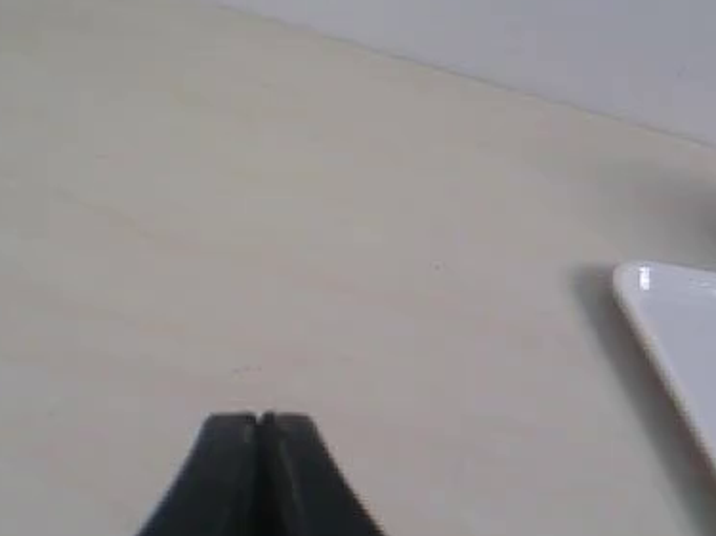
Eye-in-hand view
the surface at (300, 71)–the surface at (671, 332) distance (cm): 29.5
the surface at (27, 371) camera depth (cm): 35.2
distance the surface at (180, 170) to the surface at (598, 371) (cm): 23.7
